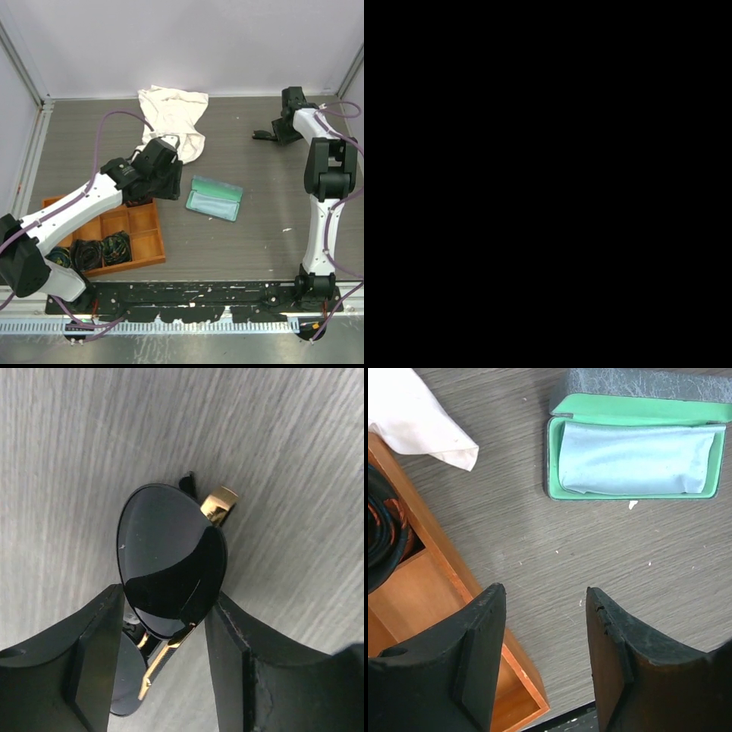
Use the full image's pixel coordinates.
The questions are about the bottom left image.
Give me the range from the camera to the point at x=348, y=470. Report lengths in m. 0.110 metres
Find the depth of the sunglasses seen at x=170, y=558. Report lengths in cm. 13.2 centimetres
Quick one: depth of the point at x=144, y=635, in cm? 15.4 centimetres
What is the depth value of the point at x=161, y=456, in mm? 127 millimetres
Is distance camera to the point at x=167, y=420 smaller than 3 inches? no
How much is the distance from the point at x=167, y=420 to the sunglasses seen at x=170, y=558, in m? 0.052 metres
